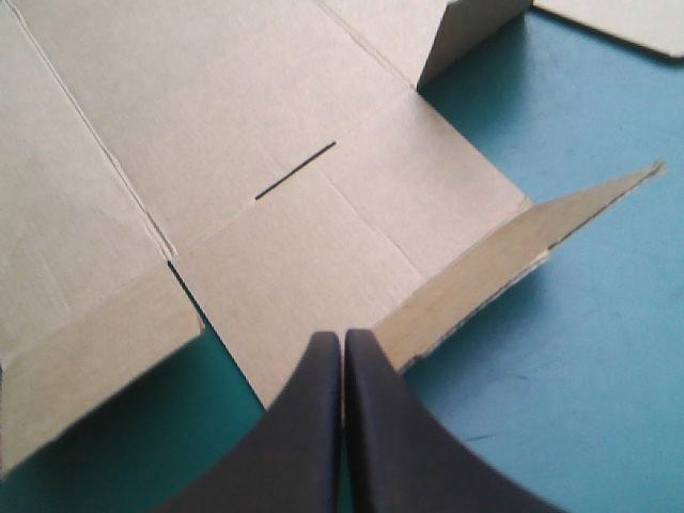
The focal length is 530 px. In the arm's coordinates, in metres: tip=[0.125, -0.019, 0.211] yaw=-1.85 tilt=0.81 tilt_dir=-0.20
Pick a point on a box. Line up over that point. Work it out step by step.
Box: pixel (268, 160)
Where the gripper would land: (372, 427)
Offset right in the image ≈ -0.054 m
Offset up in the image ≈ 0.151 m
Image right, in the arm's axes = (cos(yaw), sin(yaw)) = (cos(-1.85), sin(-1.85)) = (-0.276, -0.961)
Image up, in the arm's axes = (-sin(yaw), cos(yaw)) = (0.961, -0.276)
Move = offset right × image right + offset up × image up = -0.054 × (-0.276, -0.961) + 0.151 × (0.961, -0.276) = (0.160, 0.010) m
New position = tip + move = (0.125, -0.019) + (0.160, 0.010) = (0.285, -0.009) m
Length of the move = √(0.160² + 0.010²) = 0.160 m
Lined up before the move (within 0.02 m)? 0.160 ≥ 0.02, so no
